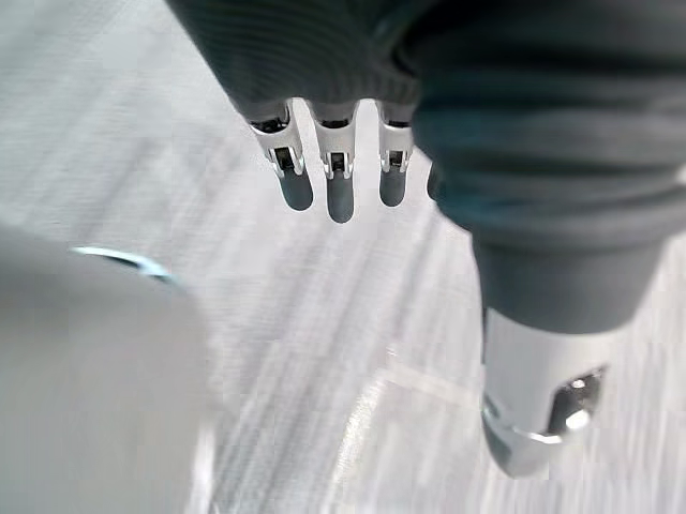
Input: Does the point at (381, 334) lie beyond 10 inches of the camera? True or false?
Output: True.
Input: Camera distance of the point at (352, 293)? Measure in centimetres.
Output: 60.3 centimetres.
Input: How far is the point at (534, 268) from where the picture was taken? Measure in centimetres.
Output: 5.1 centimetres.
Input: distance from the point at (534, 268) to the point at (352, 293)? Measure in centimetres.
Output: 55.5 centimetres.
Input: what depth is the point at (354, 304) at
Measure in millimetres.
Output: 601 millimetres.
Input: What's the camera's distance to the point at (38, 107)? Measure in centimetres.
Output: 43.0 centimetres.
